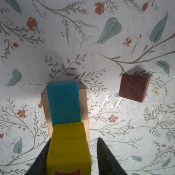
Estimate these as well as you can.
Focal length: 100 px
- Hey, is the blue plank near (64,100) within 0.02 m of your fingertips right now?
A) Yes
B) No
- B
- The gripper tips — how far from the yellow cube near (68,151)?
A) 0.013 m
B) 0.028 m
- B
